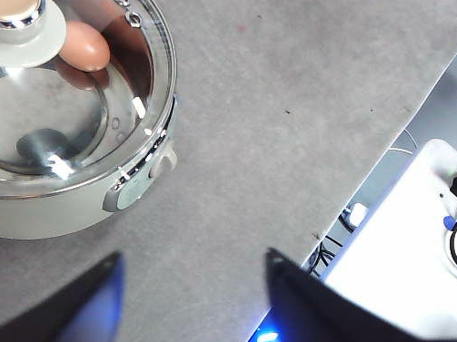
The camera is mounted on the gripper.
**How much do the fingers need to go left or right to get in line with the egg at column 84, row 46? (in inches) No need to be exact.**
4 left

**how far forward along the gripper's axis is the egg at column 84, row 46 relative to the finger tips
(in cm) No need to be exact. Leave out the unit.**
31

